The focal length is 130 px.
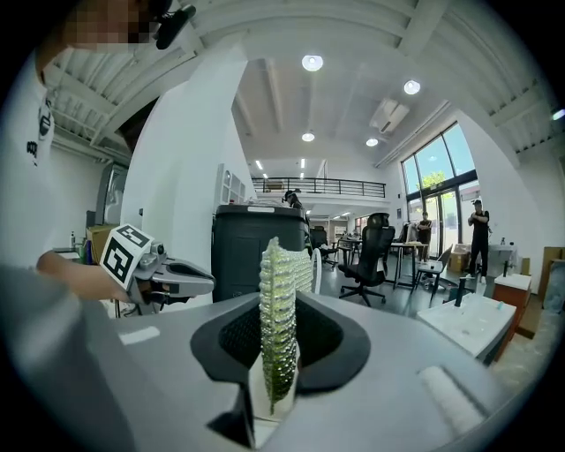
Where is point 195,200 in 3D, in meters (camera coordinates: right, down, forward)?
(-0.366, -0.104, 0.495)

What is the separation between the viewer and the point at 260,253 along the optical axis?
0.66 meters

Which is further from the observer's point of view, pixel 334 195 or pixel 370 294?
pixel 334 195

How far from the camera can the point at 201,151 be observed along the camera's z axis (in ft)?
1.61

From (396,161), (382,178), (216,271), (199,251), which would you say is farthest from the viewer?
(382,178)

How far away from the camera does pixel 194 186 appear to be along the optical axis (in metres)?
0.48

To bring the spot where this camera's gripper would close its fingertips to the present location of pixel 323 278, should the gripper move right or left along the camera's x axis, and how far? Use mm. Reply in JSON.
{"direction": "right", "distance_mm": 815}

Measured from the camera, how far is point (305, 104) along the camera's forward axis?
12.137ft

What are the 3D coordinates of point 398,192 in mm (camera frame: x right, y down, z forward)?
(4754, -1382, 4362)

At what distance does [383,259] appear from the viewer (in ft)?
4.26

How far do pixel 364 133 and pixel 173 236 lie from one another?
21.334ft

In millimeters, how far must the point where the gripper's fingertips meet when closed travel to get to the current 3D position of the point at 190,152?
613

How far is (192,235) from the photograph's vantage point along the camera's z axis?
1.577 feet

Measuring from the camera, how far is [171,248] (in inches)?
15.53

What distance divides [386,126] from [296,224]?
5.12 m

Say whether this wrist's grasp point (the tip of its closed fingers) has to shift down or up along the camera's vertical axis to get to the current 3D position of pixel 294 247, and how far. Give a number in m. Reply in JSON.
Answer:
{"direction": "down", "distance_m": 0.065}

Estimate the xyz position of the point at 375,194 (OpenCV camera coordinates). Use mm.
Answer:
(4275, -1428, 5323)

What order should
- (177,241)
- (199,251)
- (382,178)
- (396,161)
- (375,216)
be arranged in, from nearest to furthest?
(177,241) → (199,251) → (375,216) → (396,161) → (382,178)

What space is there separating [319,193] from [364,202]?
6.881 ft

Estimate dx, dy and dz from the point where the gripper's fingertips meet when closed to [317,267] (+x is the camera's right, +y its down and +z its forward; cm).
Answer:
(12.5, 9.2, 33.0)

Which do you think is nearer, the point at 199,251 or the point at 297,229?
the point at 199,251

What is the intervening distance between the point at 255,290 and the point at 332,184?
19.276ft

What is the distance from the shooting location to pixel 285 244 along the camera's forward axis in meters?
0.69

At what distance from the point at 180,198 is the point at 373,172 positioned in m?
7.10

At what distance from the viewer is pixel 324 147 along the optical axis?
5.20 m

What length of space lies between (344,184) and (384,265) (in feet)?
16.52

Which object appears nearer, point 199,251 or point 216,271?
point 199,251
